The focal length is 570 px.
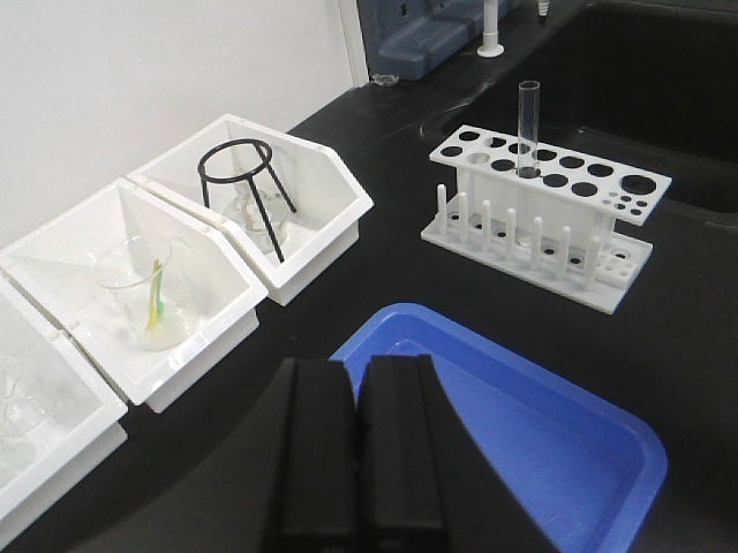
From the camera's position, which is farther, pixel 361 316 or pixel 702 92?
pixel 702 92

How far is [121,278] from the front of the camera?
62.3 centimetres

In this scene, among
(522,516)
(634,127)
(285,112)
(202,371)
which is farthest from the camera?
(634,127)

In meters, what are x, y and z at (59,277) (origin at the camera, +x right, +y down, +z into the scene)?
(-0.329, 0.025, 0.613)

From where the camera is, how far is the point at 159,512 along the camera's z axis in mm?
71

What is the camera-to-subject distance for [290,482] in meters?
0.082

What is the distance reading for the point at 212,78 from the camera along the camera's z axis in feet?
2.487

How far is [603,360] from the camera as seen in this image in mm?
505

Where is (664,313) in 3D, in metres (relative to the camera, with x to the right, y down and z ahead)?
(0.277, 0.056, 0.531)

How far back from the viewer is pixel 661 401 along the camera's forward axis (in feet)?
1.537

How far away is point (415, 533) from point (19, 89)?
668 mm

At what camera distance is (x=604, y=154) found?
1.020m

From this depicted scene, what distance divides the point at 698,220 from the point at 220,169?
0.544m

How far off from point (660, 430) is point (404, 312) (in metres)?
0.227

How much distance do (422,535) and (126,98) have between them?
71.0 centimetres

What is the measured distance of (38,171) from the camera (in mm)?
633

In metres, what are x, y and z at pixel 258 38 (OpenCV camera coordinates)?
(-0.146, -0.299, 0.789)

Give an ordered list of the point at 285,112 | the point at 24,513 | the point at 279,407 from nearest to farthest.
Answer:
the point at 279,407 < the point at 24,513 < the point at 285,112

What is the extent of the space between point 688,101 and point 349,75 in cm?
56.1

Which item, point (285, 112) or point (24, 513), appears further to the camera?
point (285, 112)

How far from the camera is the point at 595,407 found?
0.439 m

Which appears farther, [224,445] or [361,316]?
[361,316]

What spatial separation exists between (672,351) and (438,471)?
495 millimetres
